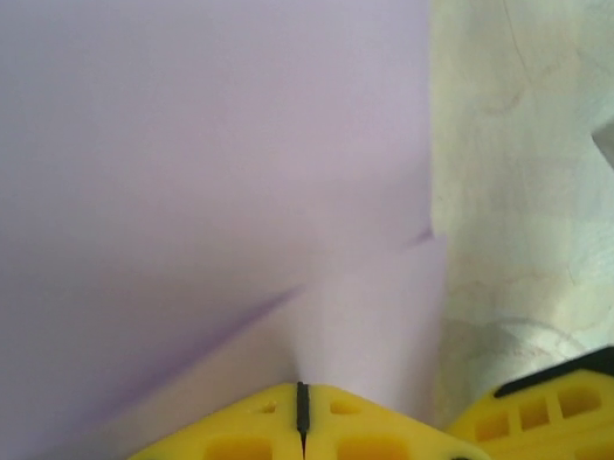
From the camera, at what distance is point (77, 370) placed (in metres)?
0.06

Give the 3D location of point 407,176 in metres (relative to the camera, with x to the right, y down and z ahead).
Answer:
(0.024, -0.013, 0.109)

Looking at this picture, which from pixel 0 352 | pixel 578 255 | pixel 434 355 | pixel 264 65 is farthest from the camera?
pixel 578 255

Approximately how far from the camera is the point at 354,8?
90 millimetres

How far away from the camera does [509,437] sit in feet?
0.39

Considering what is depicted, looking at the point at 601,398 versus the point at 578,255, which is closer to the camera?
the point at 601,398

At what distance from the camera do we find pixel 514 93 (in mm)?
139

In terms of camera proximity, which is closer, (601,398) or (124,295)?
(124,295)

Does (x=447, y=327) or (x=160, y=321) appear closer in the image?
(x=160, y=321)

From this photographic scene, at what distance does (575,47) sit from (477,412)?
0.430ft

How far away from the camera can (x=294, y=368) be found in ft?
0.31

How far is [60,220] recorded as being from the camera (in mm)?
60

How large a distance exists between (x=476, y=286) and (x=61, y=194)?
0.12m

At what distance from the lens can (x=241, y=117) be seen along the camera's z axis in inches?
3.02

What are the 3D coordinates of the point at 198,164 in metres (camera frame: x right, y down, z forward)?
(-0.017, -0.010, 0.073)

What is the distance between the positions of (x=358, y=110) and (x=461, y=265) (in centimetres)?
6.2

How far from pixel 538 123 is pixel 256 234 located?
11.7 centimetres

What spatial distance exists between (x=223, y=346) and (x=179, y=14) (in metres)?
0.05

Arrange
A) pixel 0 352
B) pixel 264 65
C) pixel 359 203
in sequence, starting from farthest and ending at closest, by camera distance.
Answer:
pixel 359 203 → pixel 264 65 → pixel 0 352

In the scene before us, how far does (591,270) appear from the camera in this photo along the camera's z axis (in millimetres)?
216

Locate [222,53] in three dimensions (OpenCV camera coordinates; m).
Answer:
(-0.013, -0.028, 0.073)

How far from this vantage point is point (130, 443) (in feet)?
0.23

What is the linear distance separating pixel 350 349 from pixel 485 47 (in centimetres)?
8.8
